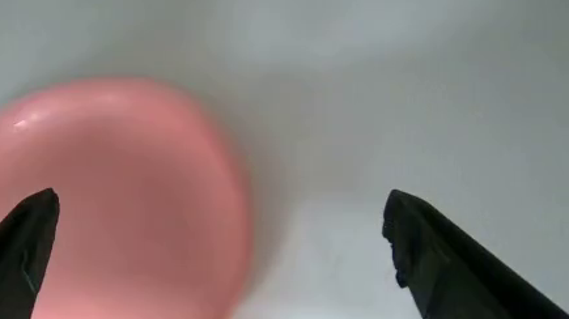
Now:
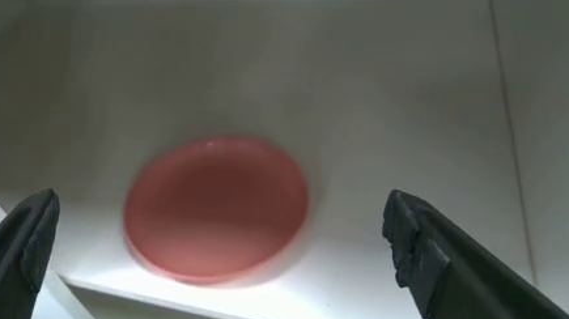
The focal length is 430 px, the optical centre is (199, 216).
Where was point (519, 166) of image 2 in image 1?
out of view
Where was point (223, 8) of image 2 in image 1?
out of view
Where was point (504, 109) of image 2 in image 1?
out of view
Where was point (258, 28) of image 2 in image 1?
out of view
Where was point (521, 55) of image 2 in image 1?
out of view
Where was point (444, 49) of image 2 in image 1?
out of view
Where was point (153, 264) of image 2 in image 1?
out of view
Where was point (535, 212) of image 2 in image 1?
out of view
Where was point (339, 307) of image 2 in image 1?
out of view
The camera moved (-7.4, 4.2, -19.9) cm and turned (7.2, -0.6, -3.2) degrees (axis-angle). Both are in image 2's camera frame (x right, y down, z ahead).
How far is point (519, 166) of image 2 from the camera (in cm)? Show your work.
Same point in image 1: out of view, so can't triangulate
Depth by eye ≈ 34.3 cm
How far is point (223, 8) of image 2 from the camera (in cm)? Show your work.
Same point in image 1: out of view, so can't triangulate
Depth by eye ≈ 53.8 cm
